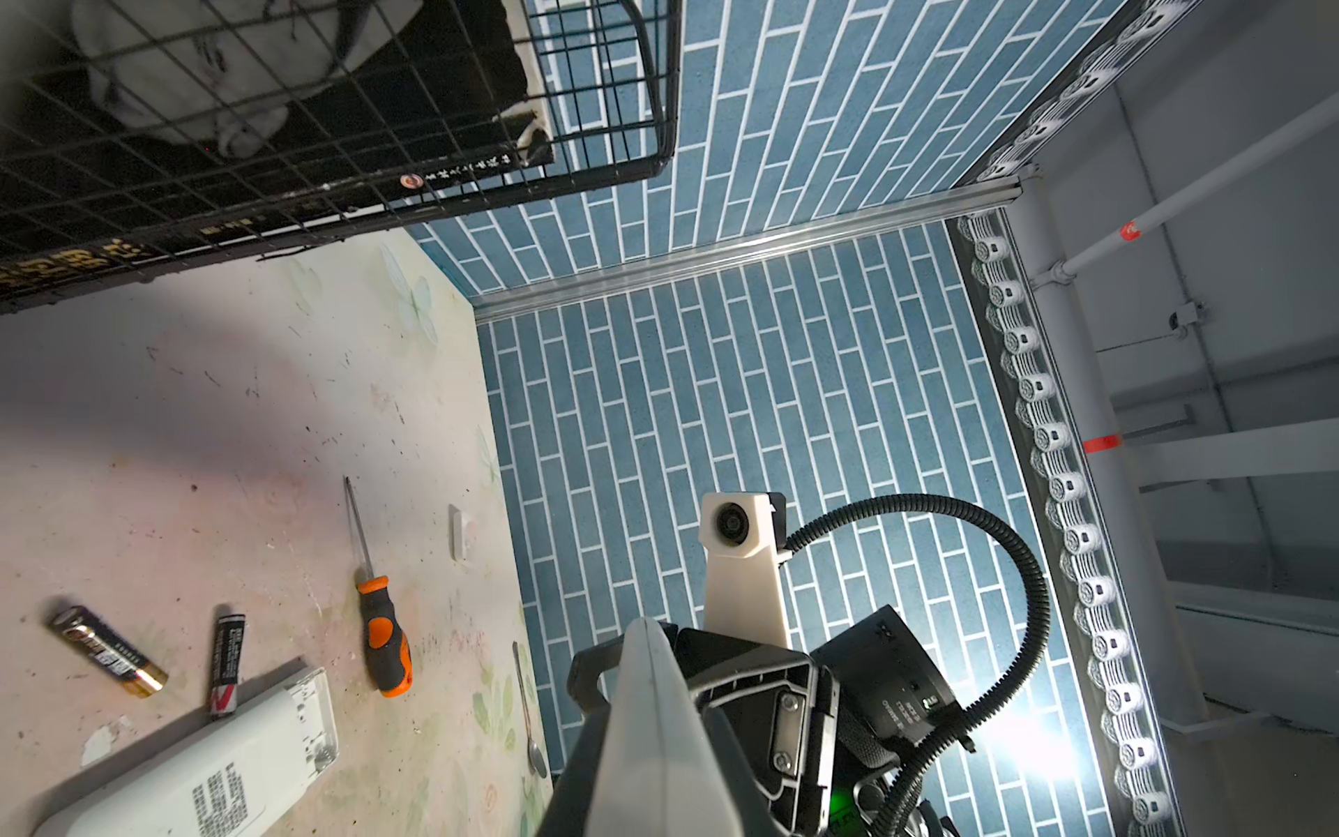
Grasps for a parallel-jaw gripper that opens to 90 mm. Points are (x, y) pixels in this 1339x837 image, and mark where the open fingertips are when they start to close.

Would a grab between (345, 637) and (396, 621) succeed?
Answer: Yes

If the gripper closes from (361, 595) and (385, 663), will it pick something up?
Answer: No

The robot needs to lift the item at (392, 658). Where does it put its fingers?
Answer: [[366, 573], [385, 706]]

